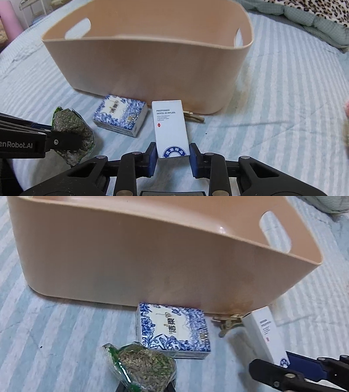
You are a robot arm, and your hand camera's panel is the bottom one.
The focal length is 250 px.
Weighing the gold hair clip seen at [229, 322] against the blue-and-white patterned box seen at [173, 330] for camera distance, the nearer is the blue-and-white patterned box.
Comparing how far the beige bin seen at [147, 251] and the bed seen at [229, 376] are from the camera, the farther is the bed.
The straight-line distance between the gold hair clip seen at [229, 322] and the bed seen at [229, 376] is 57 millimetres.
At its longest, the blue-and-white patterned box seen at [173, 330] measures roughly 64 millimetres.
